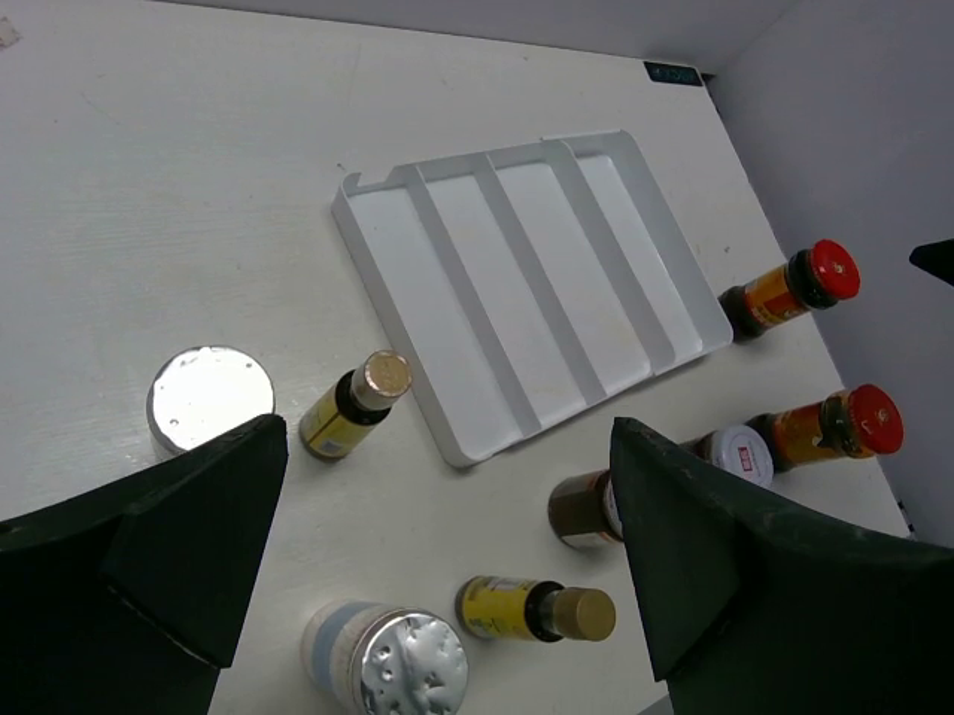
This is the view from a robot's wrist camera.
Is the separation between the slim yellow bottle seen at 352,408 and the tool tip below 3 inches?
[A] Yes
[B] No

B

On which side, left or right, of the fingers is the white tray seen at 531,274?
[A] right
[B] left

A

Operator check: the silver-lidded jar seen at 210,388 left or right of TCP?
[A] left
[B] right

A

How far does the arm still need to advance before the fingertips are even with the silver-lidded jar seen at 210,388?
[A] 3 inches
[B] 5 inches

A

